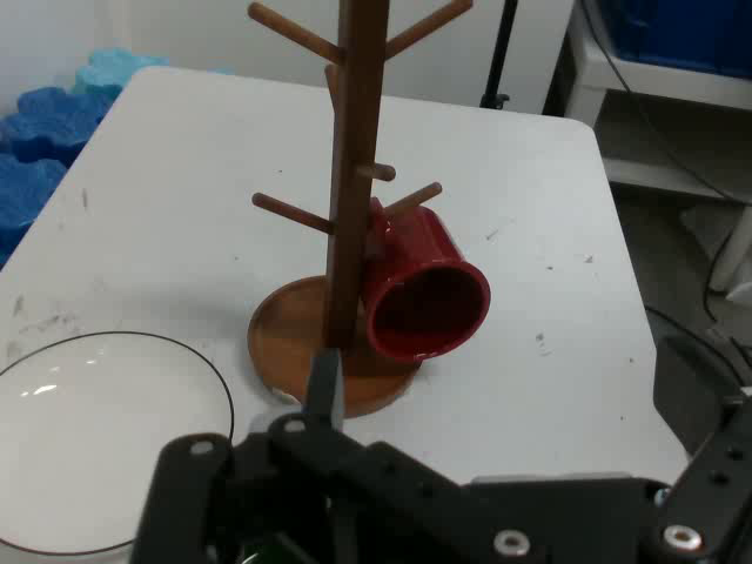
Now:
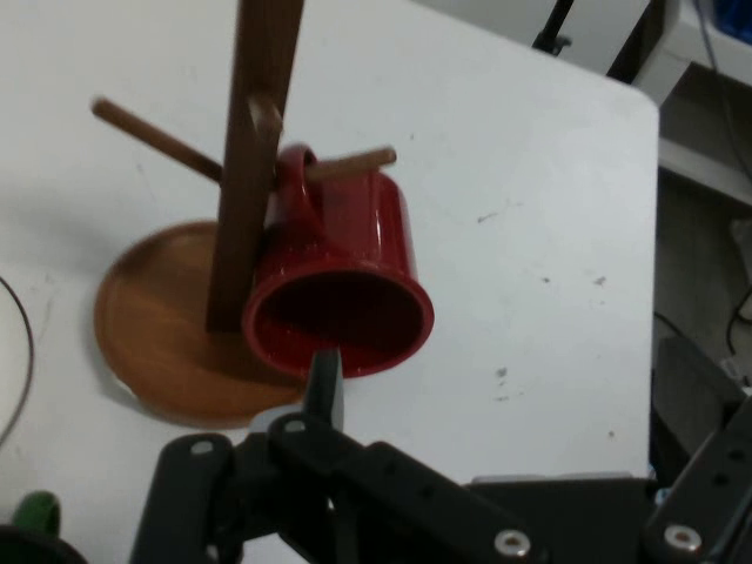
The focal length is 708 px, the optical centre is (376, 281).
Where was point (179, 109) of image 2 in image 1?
[247, 210]
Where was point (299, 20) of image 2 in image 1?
[377, 117]
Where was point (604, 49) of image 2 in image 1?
[534, 96]
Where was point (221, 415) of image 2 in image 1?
[354, 403]
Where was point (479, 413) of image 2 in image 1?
[532, 366]
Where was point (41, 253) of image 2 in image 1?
[192, 327]
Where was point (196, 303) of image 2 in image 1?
[313, 334]
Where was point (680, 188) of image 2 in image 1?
[629, 195]
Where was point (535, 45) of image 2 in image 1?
[481, 105]
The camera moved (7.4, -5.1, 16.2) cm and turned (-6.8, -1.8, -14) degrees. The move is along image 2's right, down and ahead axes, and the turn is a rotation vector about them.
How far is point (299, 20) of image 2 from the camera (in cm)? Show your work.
Match in image 1: (377, 117)
Lens distortion: small
Without the rotation = (377, 117) rotated by (6.8, 1.8, 14) degrees = (451, 34)
Disparity in x = 451 − 299 = 152 px
Pixels from centre = 451 − 376 = 75 px
Depth = (focal length × move right − pixels from centre × move ahead) / disparity = (708 × 7.4 − 75 × 16.2) / 152 = (5239.2 − 1215) / 152 = 4024.2 / 152 = 26.5 cm
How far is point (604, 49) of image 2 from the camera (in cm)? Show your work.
Match in image 1: (534, 96)
Lens distortion: small
Without the rotation = (534, 96) rotated by (6.8, 1.8, 14) degrees = (616, 51)
Disparity in x = 616 − 604 = 12 px
Pixels from centre = 616 − 376 = 240 px
Depth = (focal length × move right − pixels from centre × move ahead) / disparity = (708 × 7.4 − 240 × 16.2) / 12 = (5239.2 − 3888) / 12 = 1351.2 / 12 = 112.6 cm
